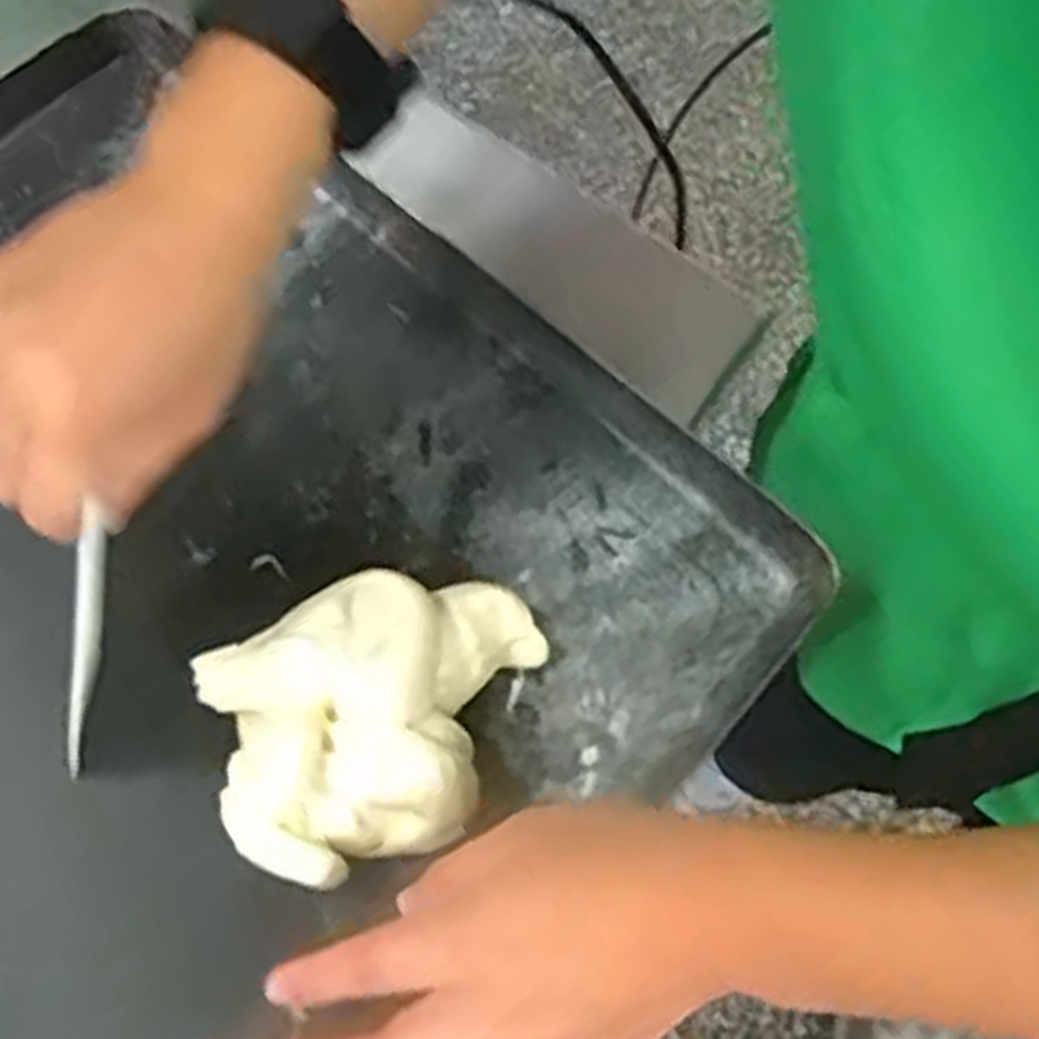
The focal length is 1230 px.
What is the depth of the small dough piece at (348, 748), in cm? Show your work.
Opposite edges: (190, 663), (548, 661)
Physical span: about 11.9 cm
Span in the image = sqrt((548 - 190)^2 + (663 - 661)^2) = 358 px
Distance = focal length * physical span / span in the image = 1230 * 11.9 / 358 = 40.9 cm
